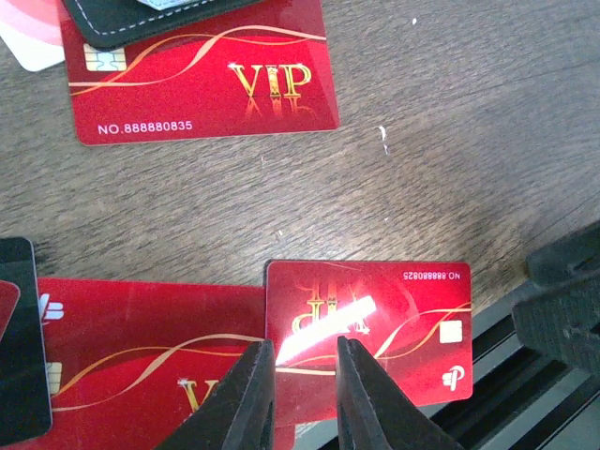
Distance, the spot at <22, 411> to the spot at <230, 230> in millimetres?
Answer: 74 mm
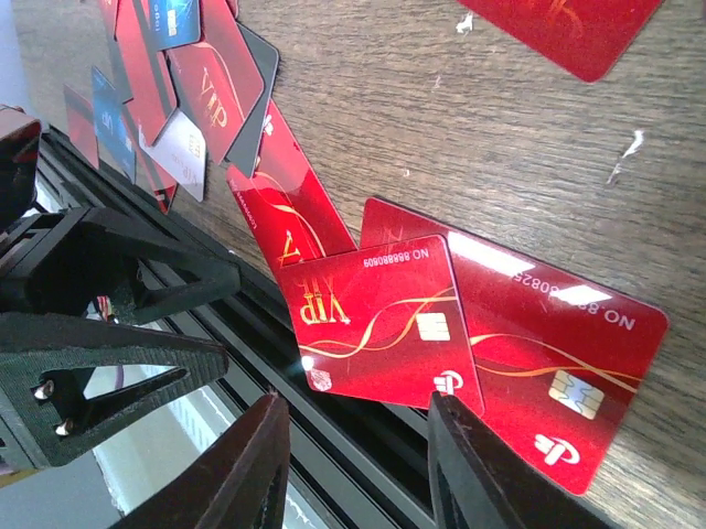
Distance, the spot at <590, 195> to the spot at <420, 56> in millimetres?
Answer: 56 mm
